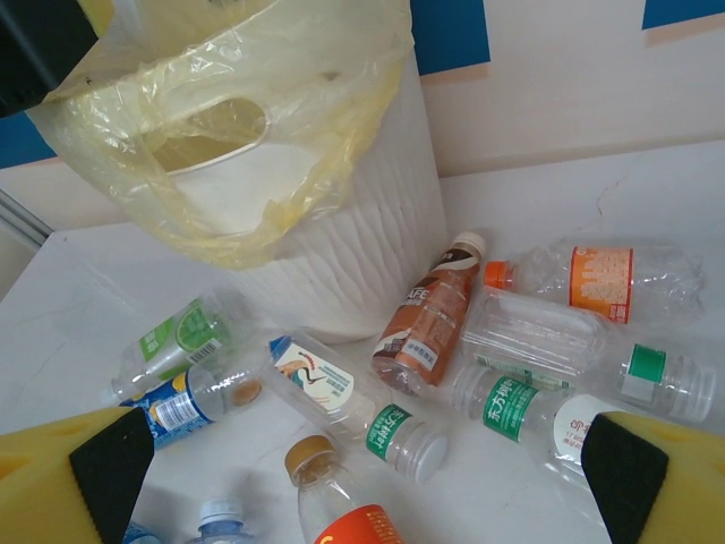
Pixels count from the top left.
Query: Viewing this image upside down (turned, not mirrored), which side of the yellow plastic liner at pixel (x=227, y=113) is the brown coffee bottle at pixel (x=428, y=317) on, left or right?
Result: left
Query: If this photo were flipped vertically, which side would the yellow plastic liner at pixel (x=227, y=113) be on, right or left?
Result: left
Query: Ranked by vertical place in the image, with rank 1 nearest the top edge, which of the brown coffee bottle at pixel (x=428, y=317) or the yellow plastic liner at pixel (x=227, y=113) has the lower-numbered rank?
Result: the yellow plastic liner
